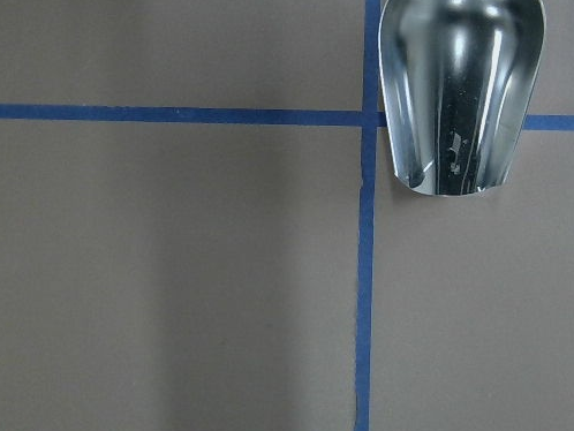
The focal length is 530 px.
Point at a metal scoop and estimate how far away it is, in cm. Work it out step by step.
Position in the image: (462, 85)
Edge pixels: (378, 44), (542, 44)
Apparent size = 542 - 378 = 164 px
Physical size ~ 9.6 cm
Depth = focal length * physical size / apparent size = 530 * 9.6 / 164 = 31.0 cm
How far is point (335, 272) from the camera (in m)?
0.35
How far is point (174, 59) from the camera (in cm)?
35.1
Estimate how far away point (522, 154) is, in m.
0.35
